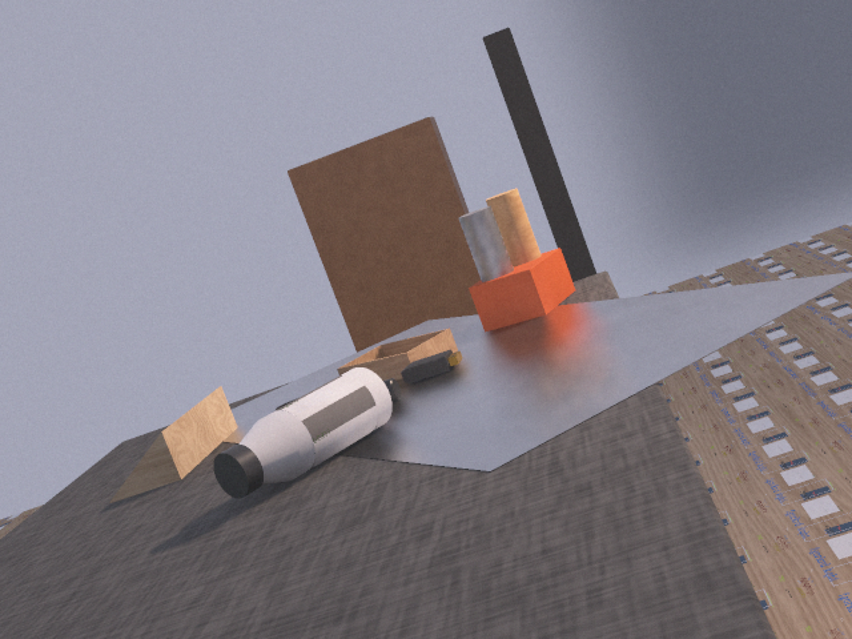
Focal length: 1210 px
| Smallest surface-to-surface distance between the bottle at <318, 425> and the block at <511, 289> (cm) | 23.8 |
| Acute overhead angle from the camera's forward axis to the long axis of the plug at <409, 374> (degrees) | 75 |
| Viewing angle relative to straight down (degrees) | 83 |
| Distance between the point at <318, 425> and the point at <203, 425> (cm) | 23.6 |
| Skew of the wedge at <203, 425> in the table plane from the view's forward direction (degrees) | 12 |
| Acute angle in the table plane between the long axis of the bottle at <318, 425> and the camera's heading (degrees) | 44 |
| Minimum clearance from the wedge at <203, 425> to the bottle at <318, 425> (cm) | 14.2 |
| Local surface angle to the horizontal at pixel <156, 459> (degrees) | 90 |
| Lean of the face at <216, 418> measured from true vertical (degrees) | 0 |
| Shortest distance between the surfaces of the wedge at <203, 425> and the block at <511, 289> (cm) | 22.6 |
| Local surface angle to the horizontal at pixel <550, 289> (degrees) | 90 |
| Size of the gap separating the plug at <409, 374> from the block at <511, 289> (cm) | 10.2 |
